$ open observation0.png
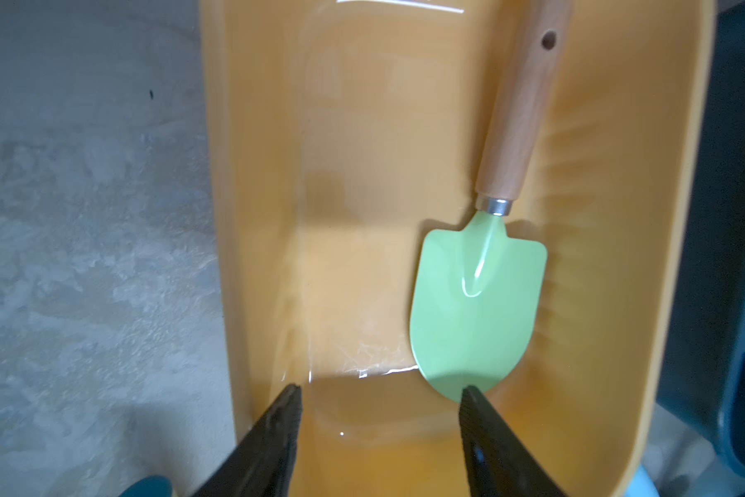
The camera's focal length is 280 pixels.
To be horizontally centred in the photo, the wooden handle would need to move left.
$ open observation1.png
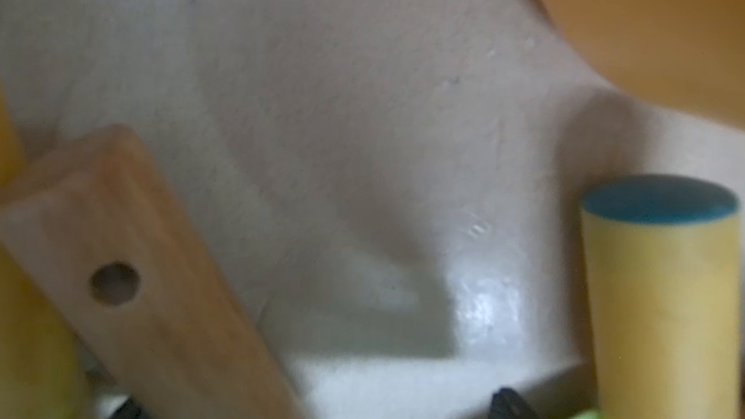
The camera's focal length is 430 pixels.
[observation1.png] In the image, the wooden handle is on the left.
